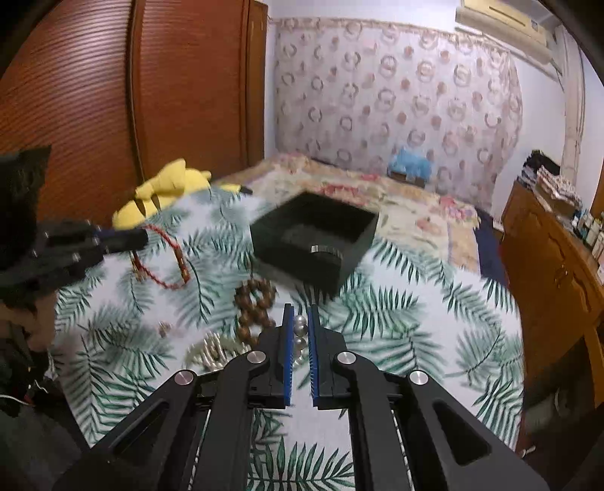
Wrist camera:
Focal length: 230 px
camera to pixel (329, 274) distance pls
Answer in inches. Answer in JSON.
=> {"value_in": 9.8}
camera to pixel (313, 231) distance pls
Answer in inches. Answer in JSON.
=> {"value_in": 14.5}
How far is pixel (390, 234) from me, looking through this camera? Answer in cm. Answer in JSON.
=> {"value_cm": 88.1}
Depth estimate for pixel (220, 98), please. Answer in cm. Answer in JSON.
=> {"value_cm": 100.4}
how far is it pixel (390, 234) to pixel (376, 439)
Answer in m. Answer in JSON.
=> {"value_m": 0.913}
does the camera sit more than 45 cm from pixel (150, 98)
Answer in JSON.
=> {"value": true}
